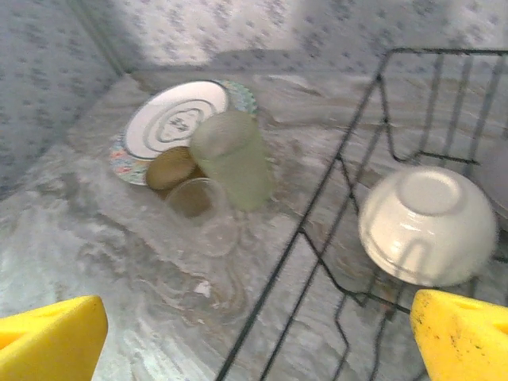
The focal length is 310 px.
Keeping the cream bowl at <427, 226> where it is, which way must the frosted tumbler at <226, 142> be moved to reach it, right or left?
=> Right
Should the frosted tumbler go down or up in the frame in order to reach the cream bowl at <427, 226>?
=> Down
